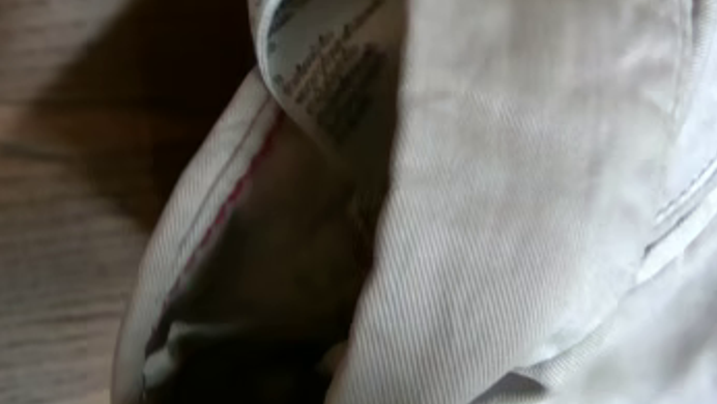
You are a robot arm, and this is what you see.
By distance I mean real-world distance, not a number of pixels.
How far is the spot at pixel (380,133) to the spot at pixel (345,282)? 1.0 inches
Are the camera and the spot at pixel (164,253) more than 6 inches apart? No
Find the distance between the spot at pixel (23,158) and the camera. 6.1 inches
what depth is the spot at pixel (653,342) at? 7.0 inches
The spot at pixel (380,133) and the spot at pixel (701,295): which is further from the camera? The spot at pixel (701,295)
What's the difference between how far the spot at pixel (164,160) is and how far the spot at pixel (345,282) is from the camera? 2.0 inches
